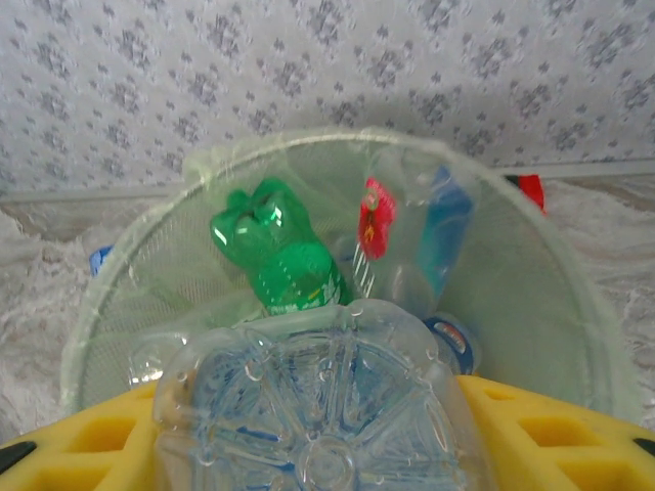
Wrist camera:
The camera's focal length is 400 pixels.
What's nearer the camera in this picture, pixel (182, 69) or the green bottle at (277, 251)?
green bottle at (277, 251)

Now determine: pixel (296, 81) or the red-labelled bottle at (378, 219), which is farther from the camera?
pixel (296, 81)

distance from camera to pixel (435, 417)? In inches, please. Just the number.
2.9

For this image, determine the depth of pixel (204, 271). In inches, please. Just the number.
11.5

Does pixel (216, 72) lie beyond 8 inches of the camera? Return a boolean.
True

